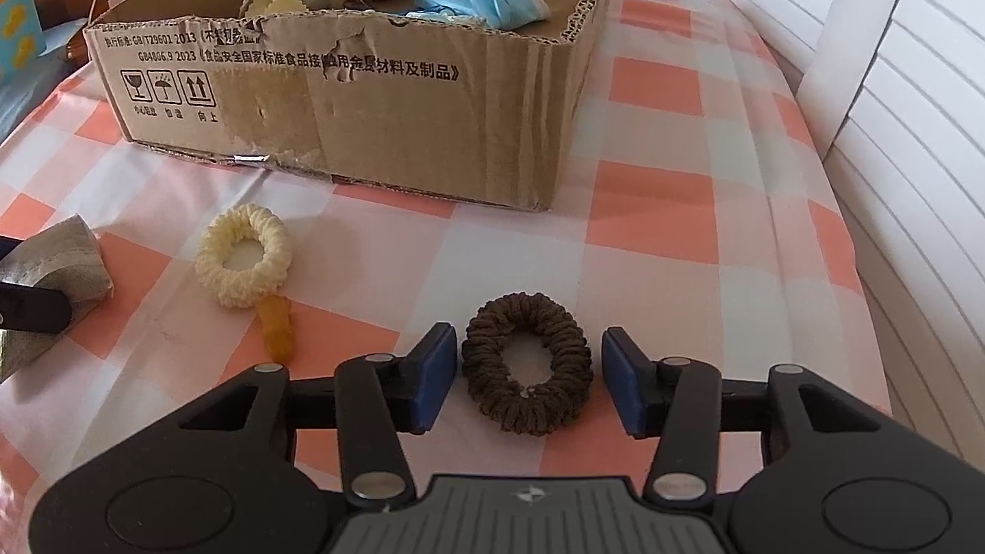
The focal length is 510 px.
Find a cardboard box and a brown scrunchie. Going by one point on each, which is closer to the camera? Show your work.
Cardboard box: pixel (343, 94), depth ≈ 18.0 cm
Brown scrunchie: pixel (538, 409), depth ≈ 13.9 cm
Comparison: 13.9 < 18.0
Answer: brown scrunchie
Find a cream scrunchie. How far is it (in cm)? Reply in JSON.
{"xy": [248, 221], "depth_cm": 18.5}
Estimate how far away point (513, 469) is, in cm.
13.8
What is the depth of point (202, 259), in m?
0.166
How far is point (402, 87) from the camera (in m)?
0.173
